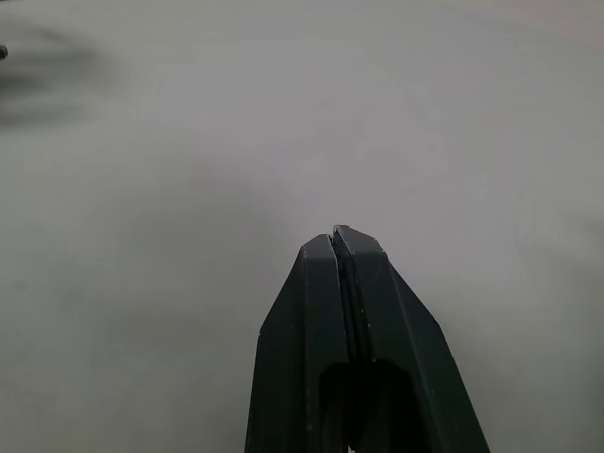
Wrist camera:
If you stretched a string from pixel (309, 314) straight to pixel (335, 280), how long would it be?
0.9 centimetres.

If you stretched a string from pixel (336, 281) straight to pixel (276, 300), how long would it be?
1.1 centimetres.

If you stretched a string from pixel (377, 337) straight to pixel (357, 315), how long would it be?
0.6 centimetres.

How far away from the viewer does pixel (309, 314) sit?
6.4 centimetres.

